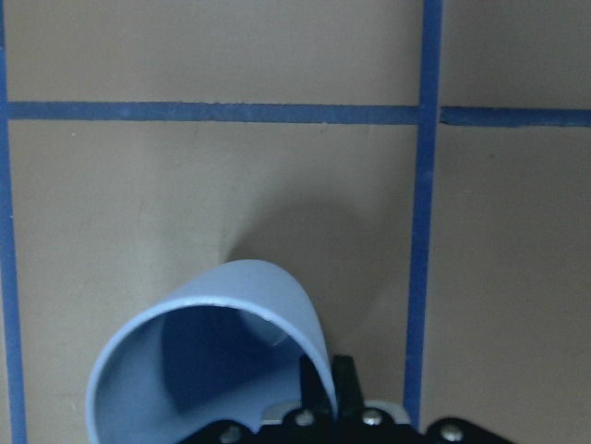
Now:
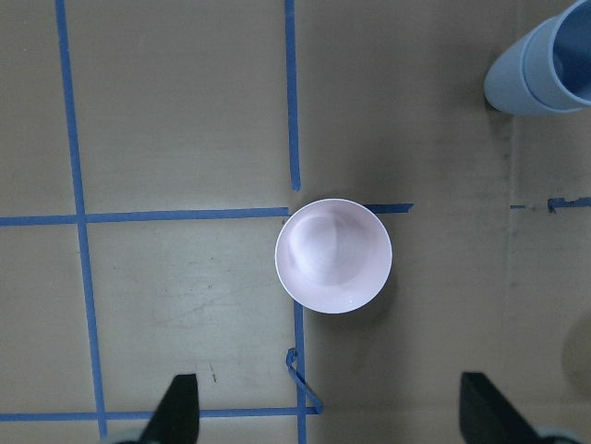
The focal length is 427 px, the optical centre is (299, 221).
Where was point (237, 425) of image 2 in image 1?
out of view
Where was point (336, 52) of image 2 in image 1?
[509, 250]
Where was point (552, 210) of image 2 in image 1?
out of view
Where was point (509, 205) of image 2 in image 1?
out of view
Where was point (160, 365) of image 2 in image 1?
out of view
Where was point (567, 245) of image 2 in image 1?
out of view
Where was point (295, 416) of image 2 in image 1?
out of view
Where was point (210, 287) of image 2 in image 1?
out of view
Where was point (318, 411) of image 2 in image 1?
out of view
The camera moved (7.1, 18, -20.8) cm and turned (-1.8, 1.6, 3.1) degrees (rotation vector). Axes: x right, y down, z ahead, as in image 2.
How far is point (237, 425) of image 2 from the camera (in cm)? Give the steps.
Same point in image 1: out of view, so can't triangulate
Depth by eye ~ 51.0 cm
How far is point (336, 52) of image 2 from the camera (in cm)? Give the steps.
Same point in image 1: (509, 250)
Lens distortion: small
Without the rotation = (509, 250) rotated by (1.8, -1.6, -3.1) degrees = (495, 225)
Shift in y = 225 - 52 = 173 px
Pixels from centre = 225 - 221 = 4 px
Depth = (focal length * move down - pixels from centre * move ahead) / shift = (427 * 18 - 4 * (-20.8)) / 173 = (7686 - (-83.2)) / 173 = 7769.2 / 173 = 44.9 cm
